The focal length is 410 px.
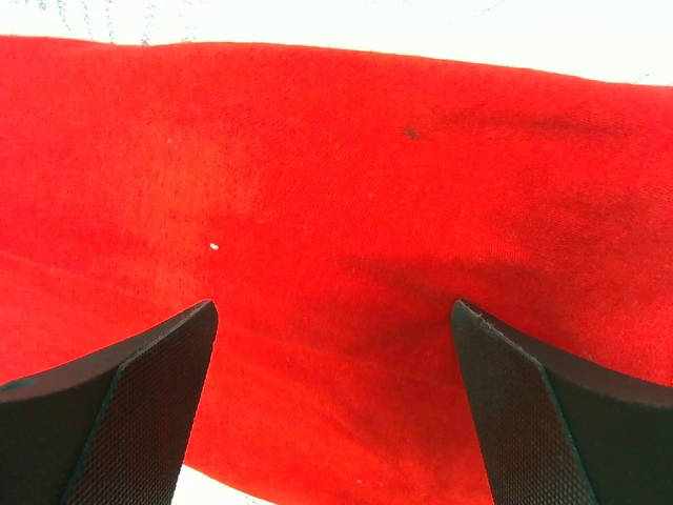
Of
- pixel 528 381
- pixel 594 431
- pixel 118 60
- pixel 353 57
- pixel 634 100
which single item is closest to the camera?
pixel 594 431

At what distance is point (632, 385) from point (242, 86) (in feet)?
0.48

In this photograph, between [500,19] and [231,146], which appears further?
[231,146]

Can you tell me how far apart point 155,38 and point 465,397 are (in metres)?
0.19

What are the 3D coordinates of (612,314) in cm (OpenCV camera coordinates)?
(8.9, 1.8, 13.3)

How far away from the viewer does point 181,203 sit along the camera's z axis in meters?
0.17

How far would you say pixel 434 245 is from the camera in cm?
14.2

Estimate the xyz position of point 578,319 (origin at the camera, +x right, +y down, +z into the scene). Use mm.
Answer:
(81, 21, 137)

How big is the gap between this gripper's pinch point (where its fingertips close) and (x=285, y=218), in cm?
4.0

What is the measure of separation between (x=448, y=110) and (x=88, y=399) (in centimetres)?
12.5

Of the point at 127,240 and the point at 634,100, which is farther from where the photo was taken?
the point at 127,240

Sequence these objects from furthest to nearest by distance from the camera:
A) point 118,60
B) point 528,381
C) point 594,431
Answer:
point 118,60
point 528,381
point 594,431

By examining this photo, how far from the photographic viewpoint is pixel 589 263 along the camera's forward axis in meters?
0.13

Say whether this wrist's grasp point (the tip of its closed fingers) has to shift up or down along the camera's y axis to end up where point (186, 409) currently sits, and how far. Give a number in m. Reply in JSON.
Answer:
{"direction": "down", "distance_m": 0.025}

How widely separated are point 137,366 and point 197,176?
3.64 inches

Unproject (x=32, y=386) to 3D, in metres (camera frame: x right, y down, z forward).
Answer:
(-0.055, 0.023, 0.074)

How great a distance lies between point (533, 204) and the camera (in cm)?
13.2

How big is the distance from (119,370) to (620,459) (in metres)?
0.09

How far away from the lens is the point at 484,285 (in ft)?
0.47

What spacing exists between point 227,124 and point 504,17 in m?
0.10

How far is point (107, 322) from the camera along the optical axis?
20.5cm

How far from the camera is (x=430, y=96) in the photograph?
13.5cm

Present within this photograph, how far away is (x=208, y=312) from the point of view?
141mm

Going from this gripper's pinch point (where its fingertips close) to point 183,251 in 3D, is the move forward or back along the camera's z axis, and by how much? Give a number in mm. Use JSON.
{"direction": "forward", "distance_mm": 26}

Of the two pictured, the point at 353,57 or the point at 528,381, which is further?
the point at 353,57

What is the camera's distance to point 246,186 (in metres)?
0.16

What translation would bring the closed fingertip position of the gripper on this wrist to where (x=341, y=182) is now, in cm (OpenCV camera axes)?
(0.3, -4.6, 0.0)
